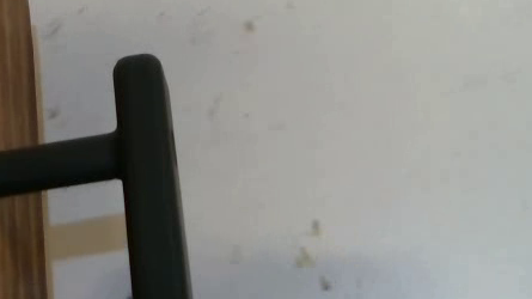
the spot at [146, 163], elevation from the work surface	80 millimetres.
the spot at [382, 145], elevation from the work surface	0 millimetres.
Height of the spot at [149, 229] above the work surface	81 millimetres.
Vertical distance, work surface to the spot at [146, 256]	81 millimetres.
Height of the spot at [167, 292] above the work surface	81 millimetres.
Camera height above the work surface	249 millimetres.
